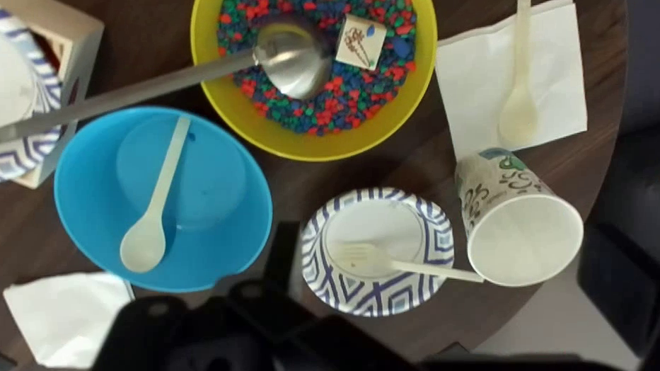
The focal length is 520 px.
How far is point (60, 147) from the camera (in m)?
0.428
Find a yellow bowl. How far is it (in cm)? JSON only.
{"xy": [303, 147], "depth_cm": 41.9}
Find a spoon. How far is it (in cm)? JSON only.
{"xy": [143, 246], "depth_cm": 47.4}
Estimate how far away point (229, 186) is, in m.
0.488
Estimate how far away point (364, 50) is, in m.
0.374
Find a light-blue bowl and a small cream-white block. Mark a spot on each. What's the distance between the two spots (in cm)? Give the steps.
Light-blue bowl: pixel (218, 211), depth: about 50.1 cm
Small cream-white block: pixel (363, 34), depth: about 36.9 cm
Offset in the image plane: about 18.9 cm
Depth offset = 50.1 - 36.9 = 13.2 cm
Straight-line distance = sqrt(offset in the image plane^2 + depth offset^2) = sqrt(18.9^2 + 13.2^2) = 23.1 cm
